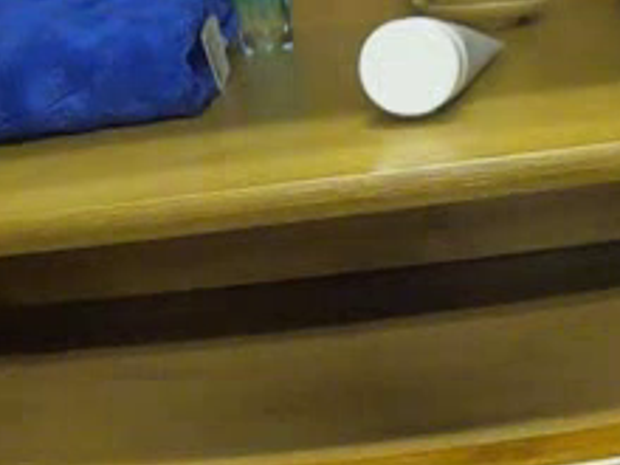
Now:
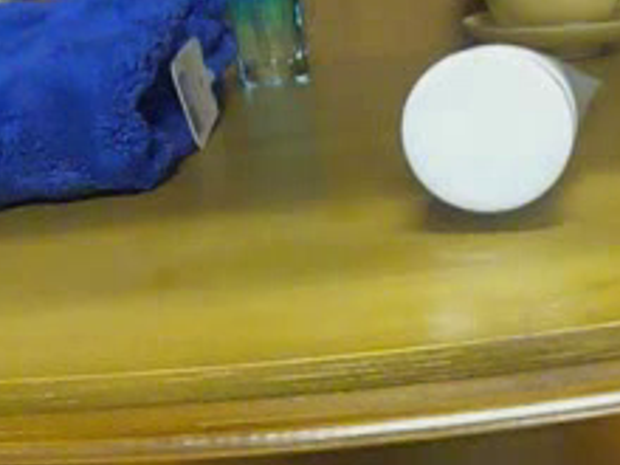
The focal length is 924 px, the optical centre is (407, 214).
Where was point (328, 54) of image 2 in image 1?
[309, 26]
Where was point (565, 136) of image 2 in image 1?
[457, 71]
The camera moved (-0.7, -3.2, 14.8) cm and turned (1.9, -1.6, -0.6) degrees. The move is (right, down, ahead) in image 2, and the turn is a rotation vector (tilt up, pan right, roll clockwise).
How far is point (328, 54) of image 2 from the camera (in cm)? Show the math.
In image 1: (309, 26)
Lens distortion: too large to triangulate
Estimated depth ≈ 54.0 cm
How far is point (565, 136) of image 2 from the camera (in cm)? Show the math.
In image 1: (457, 71)
Lens distortion: too large to triangulate
Estimated depth ≈ 22.1 cm
